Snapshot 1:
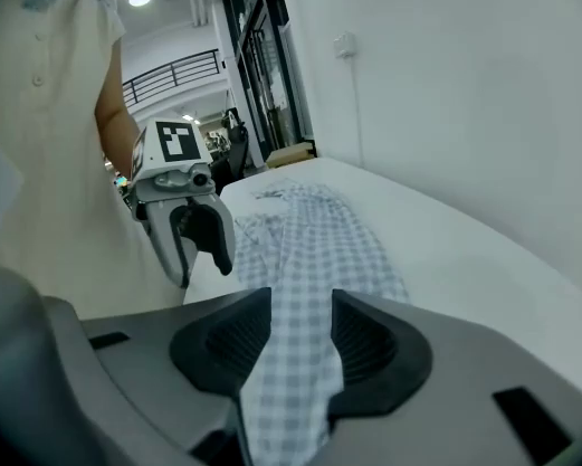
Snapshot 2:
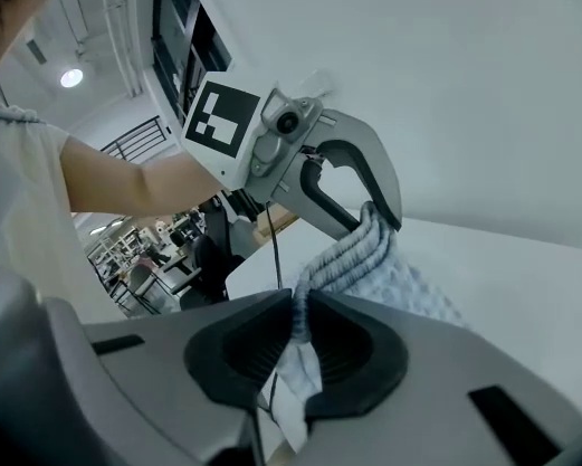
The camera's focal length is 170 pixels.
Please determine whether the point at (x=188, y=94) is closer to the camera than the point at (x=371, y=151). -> no
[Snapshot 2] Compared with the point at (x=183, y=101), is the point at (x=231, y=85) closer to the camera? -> yes
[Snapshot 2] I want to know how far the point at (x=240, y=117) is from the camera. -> Somewhere near 10.7 cm.
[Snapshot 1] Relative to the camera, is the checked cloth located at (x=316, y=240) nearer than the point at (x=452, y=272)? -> no
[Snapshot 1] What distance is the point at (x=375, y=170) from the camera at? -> About 60.3 cm from the camera.
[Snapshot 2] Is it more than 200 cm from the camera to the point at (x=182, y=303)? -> no
